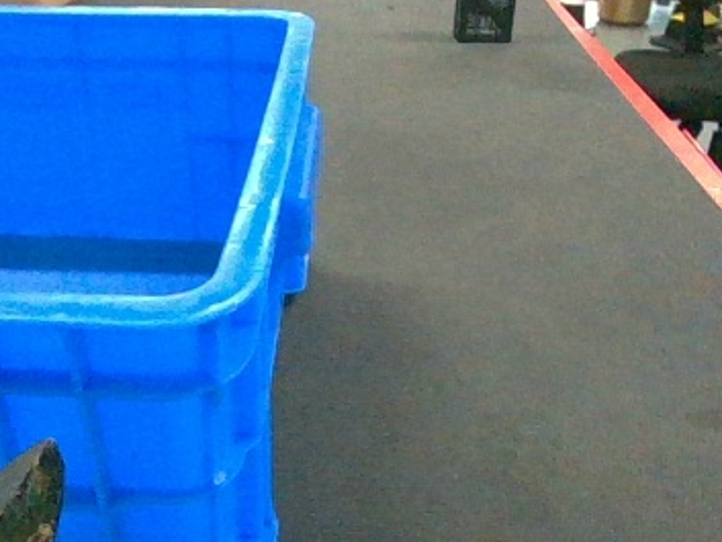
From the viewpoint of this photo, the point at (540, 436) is 432 mm away.
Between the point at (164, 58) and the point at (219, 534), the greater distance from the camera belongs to the point at (164, 58).
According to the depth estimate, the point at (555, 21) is 1205 mm from the camera.
